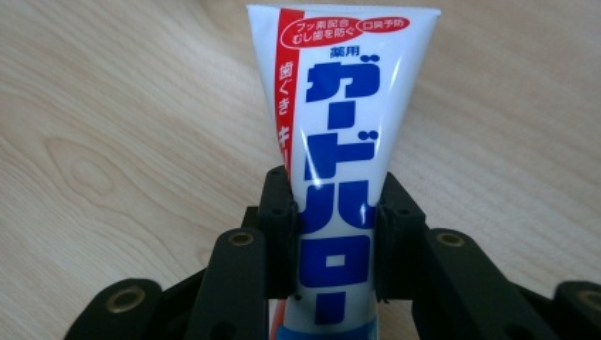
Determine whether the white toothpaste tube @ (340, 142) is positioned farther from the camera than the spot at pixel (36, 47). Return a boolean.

false

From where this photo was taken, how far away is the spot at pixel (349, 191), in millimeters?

Its depth is about 80 mm.

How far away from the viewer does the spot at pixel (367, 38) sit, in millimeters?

It's 77 mm away.

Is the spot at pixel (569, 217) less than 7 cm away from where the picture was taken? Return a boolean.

false

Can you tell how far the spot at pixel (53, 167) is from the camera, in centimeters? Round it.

15 cm, roughly.

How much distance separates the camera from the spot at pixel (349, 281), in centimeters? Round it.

The spot at pixel (349, 281) sits about 8 cm away.

